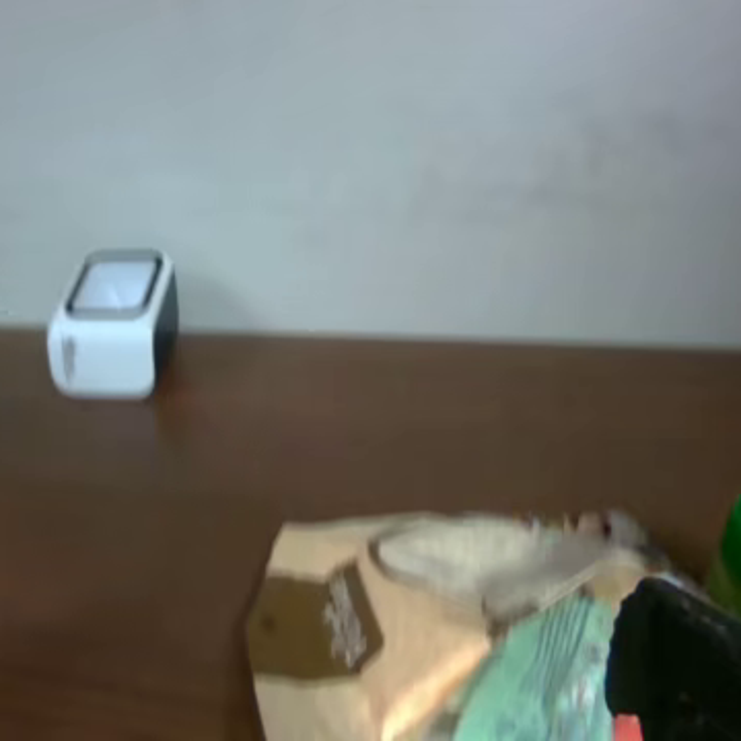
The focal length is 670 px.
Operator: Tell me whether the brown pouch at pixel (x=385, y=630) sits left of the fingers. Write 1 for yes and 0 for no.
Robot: 0
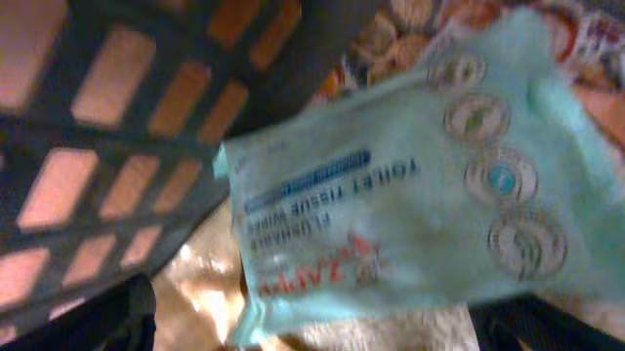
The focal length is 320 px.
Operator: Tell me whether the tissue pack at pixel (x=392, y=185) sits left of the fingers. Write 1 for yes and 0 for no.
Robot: 0
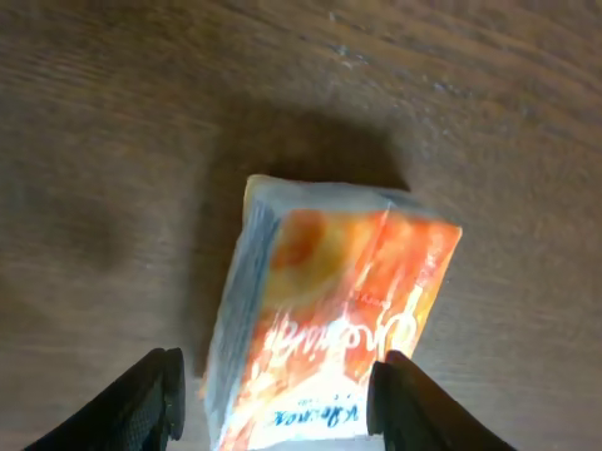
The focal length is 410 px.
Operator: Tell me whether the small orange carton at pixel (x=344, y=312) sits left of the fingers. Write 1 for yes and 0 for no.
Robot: 0
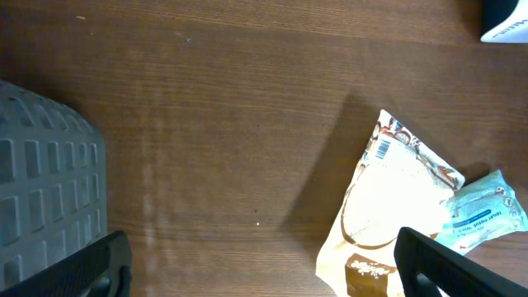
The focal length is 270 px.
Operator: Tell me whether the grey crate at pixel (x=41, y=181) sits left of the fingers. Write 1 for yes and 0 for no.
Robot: 1
